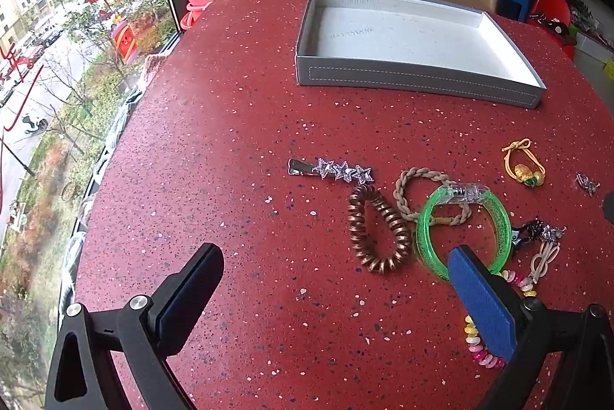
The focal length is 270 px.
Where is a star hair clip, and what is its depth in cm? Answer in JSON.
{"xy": [325, 168], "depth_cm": 19.4}
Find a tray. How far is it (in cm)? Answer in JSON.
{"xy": [358, 38], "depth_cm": 30.8}
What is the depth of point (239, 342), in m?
0.133
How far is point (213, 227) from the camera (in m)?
0.174
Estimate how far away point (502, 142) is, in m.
0.229
